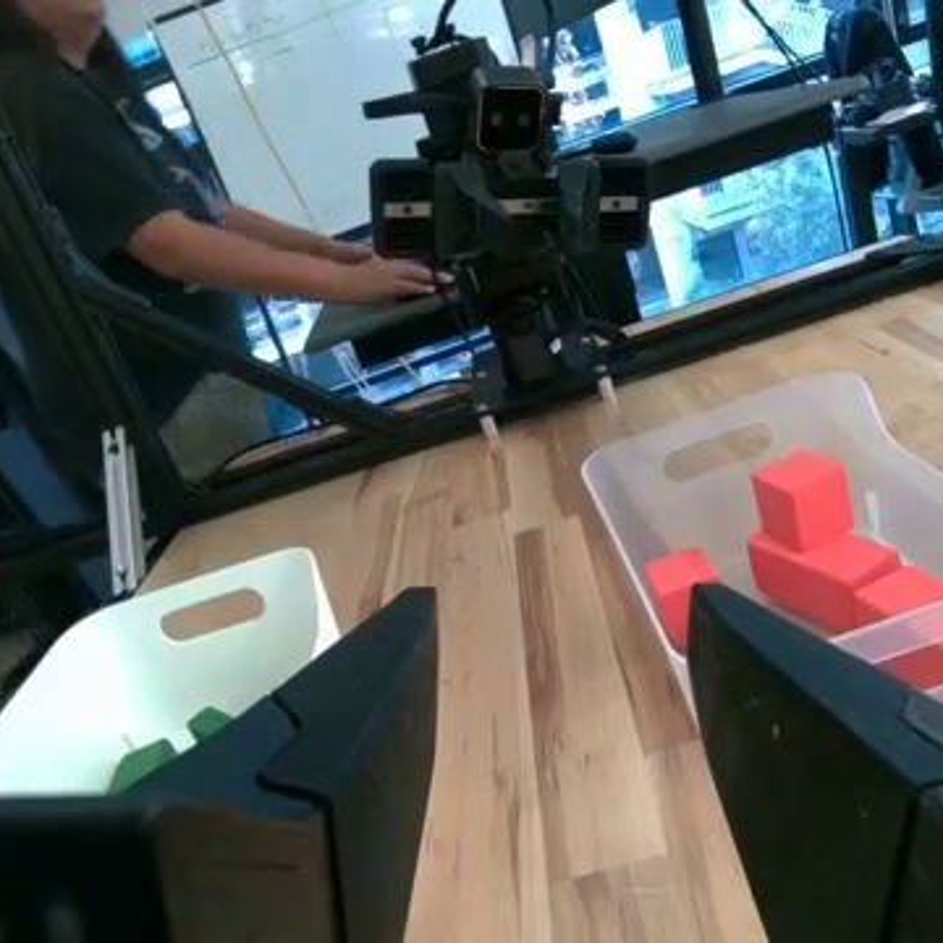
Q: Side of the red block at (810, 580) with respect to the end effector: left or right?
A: right
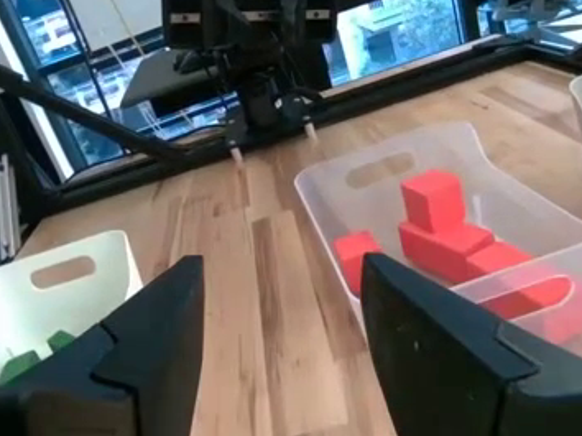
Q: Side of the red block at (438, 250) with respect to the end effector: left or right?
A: right
